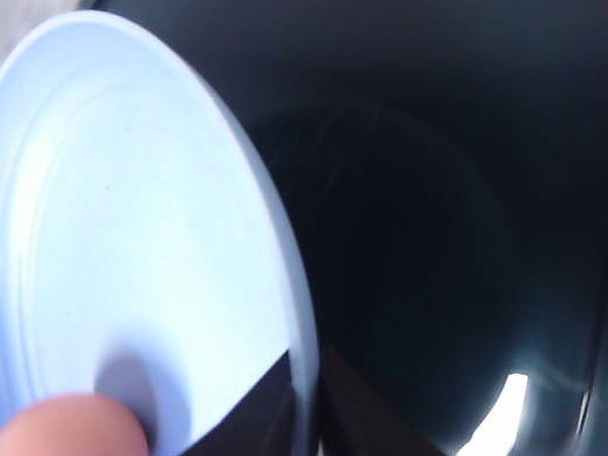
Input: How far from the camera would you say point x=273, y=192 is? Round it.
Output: 0.10 m.
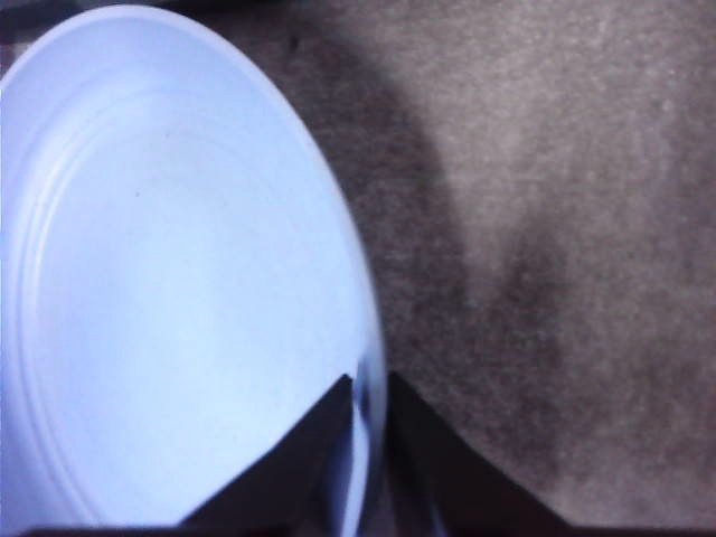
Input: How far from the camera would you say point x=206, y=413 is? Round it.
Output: 0.15 m.
